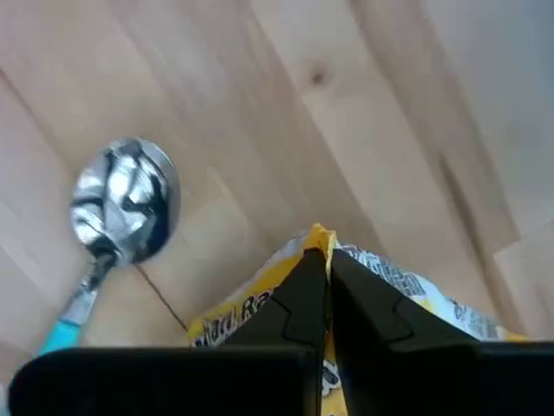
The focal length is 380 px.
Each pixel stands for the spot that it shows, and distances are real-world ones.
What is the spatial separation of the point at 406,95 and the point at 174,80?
0.296ft

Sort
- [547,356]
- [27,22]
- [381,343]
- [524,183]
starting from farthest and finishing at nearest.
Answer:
[524,183], [27,22], [381,343], [547,356]

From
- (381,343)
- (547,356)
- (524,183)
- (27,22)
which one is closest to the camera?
(547,356)

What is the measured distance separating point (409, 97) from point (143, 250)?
0.12 meters

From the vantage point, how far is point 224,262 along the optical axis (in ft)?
0.54

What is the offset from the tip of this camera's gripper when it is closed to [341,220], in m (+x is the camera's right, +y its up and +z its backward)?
(0.011, 0.012, -0.053)

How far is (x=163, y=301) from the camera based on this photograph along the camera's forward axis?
167 mm

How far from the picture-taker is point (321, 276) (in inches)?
3.32

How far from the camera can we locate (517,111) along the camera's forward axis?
152mm

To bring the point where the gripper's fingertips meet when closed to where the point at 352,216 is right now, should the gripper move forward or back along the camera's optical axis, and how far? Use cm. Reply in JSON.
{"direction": "forward", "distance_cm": 5.3}

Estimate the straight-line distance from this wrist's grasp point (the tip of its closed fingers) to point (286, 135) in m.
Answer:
0.06

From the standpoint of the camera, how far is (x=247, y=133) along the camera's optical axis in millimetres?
148

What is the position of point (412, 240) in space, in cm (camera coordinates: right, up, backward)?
(6.1, -1.5, -16.6)

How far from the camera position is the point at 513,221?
0.17 metres

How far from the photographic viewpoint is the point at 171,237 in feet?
0.52

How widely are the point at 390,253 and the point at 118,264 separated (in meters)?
0.12

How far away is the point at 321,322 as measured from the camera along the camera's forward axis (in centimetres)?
6.6

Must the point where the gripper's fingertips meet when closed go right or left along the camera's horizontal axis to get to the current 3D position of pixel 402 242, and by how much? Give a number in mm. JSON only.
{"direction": "right", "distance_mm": 40}

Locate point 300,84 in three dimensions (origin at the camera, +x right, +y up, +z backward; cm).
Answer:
(0.9, 4.7, -14.4)

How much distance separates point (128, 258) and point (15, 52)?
0.273ft

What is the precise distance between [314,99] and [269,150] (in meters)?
0.03

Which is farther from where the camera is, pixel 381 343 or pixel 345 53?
pixel 345 53

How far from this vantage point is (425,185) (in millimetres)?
159

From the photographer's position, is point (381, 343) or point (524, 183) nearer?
point (381, 343)

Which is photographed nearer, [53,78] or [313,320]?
[313,320]

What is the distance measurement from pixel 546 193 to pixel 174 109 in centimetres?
16.5

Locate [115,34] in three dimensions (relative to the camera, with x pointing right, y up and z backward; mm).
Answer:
(-57, 62, -136)
